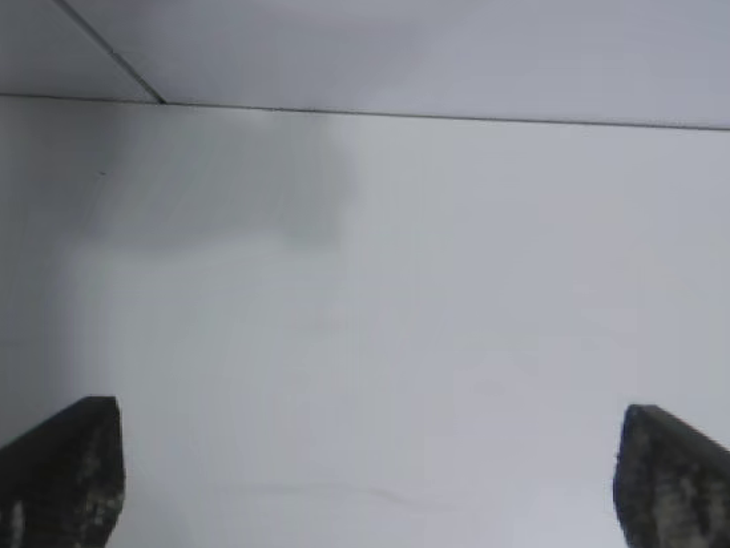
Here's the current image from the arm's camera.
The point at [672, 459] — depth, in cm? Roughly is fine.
10
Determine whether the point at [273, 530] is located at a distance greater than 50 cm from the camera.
No.
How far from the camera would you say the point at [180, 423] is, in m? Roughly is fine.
0.31
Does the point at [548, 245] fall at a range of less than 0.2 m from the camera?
No.
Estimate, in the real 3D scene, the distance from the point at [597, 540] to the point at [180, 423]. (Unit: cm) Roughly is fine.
20
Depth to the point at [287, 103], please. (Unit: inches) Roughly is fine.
13
